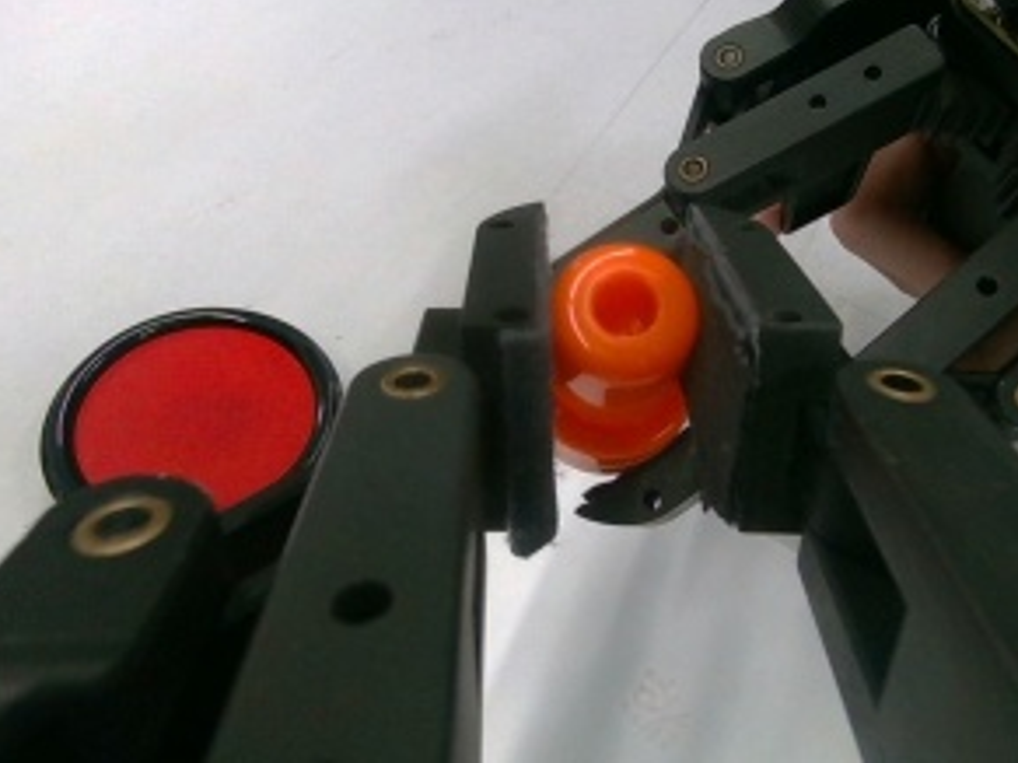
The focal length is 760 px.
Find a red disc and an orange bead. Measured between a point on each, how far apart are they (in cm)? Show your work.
Red disc: pixel (201, 407), depth: about 18.8 cm
Orange bead: pixel (620, 292), depth: about 9.4 cm
Difference in the image plane: about 10.0 cm
Depth difference = 18.8 - 9.4 = 9.4 cm
Straight-line distance = sqrt(difference in the image plane^2 + depth difference^2) = sqrt(10.0^2 + 9.4^2) = 13.7 cm
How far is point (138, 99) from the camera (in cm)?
26.8
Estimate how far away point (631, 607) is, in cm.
19.0
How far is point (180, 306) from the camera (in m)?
0.22
